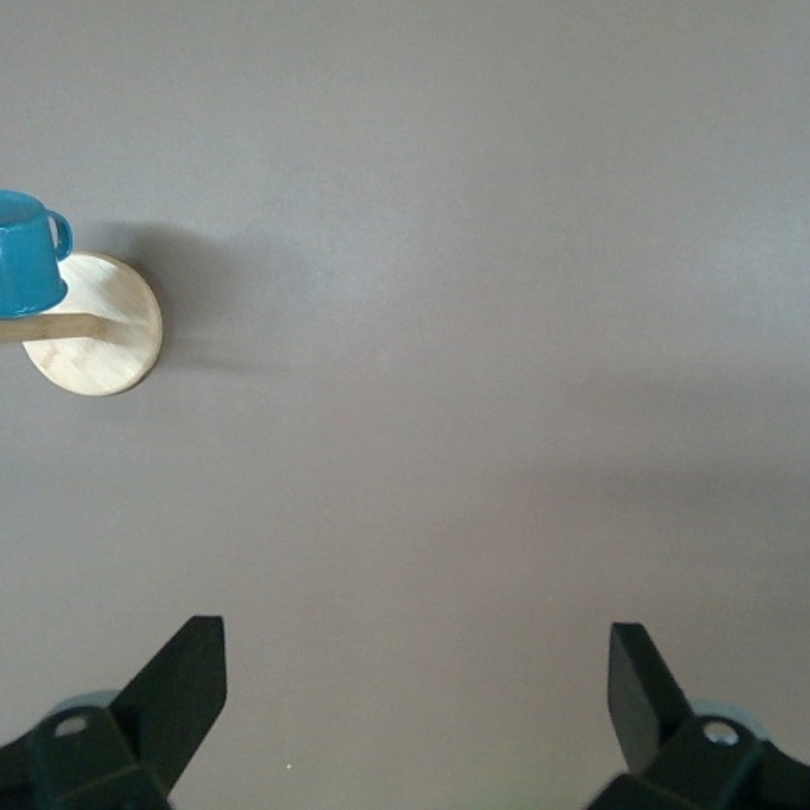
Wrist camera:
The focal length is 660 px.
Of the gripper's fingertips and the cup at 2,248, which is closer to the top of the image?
the cup at 2,248

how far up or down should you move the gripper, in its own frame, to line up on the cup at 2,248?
up by 14.9 cm

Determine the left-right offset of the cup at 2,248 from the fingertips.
left by 30.2 cm

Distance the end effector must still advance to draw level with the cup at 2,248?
approx. 29.1 cm

